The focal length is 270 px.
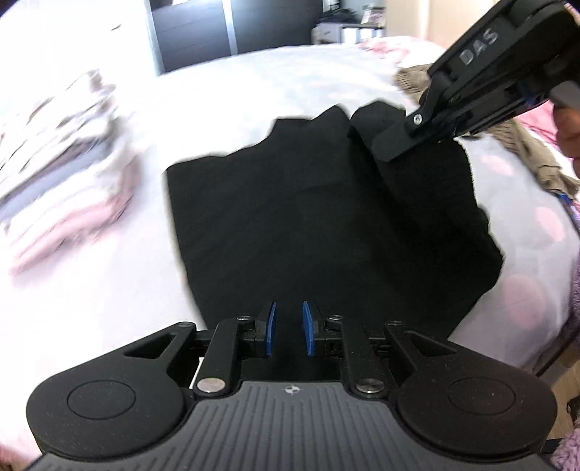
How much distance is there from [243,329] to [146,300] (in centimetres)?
17.3

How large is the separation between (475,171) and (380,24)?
1.783 metres

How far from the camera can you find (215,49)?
187.8 centimetres

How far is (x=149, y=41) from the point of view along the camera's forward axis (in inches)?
62.42

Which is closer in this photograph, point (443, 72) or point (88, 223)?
point (443, 72)

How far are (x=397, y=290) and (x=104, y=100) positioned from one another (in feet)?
1.420

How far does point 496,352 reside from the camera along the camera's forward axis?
0.163 metres

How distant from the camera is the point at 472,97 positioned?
114mm

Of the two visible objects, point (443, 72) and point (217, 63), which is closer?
point (443, 72)

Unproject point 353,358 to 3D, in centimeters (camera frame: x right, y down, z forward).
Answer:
(1.8, 3.4, 7.2)

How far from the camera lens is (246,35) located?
184.8cm

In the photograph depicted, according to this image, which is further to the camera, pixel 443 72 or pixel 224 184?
pixel 224 184

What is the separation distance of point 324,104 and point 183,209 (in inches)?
14.71

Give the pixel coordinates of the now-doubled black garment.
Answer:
(326, 217)

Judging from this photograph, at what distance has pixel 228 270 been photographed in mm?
233

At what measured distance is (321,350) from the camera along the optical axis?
9.6 cm

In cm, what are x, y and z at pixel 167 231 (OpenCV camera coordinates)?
(-14.0, -1.1, 28.1)

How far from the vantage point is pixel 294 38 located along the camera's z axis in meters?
1.954
